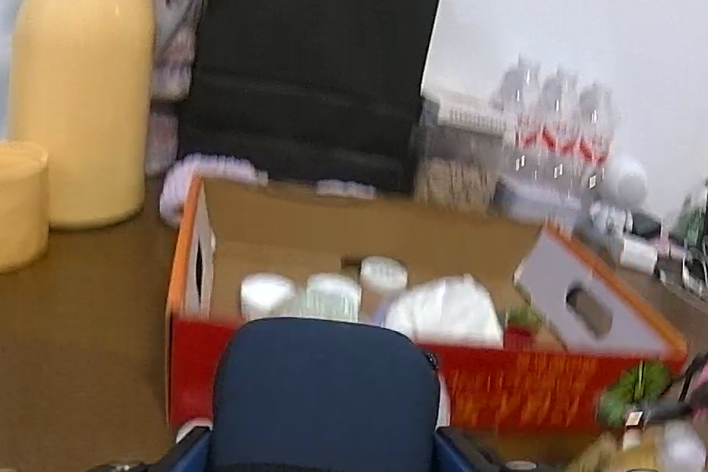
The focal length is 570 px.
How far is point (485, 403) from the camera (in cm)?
30.2
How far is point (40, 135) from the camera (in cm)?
42.4
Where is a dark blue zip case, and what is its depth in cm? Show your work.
Position in the image: (325, 441)
Endpoints: (207, 461), (433, 453)
Size in pixels = sqrt((433 - 207)**2 + (461 - 453)**2) = 226 px
Physical size ~ 5.1 cm
Distance from the camera = focal length * physical size / size in pixels = 570 * 5.1 / 226 = 12.9 cm
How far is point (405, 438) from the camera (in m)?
0.123
